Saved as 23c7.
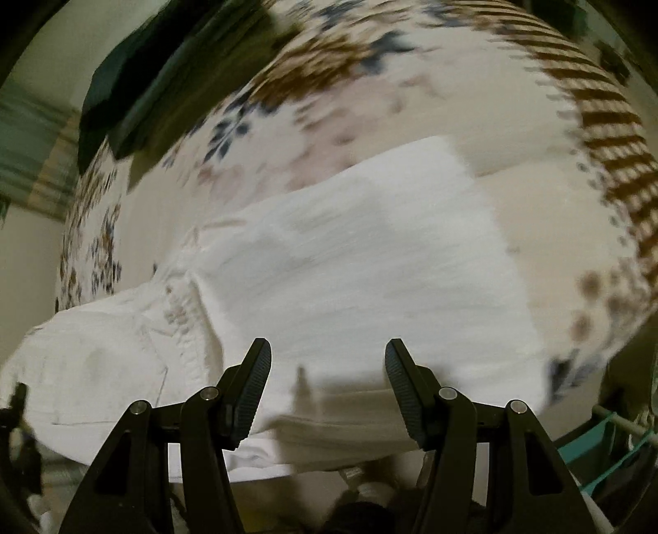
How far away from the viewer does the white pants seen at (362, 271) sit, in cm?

15.6

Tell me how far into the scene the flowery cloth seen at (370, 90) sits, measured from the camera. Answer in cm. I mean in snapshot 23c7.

18.2

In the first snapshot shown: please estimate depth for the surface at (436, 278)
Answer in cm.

13.7

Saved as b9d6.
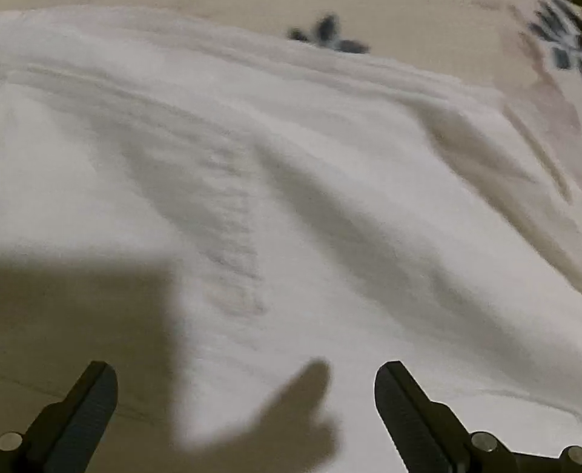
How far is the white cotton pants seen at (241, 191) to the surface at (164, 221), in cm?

3.4

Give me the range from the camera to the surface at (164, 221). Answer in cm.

14.3

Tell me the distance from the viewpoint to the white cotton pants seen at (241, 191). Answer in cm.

15.0

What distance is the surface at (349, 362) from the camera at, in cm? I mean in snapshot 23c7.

15.1

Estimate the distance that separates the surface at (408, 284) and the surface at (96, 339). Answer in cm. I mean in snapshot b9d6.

13.5

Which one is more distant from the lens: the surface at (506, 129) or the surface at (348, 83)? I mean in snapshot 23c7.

surface at (348, 83)

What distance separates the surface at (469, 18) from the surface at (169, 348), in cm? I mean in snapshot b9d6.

24.9

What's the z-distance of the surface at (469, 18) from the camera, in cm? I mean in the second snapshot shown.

18.5

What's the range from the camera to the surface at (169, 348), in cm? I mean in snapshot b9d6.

13.6

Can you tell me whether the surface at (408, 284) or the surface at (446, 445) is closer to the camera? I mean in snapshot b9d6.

surface at (446, 445)

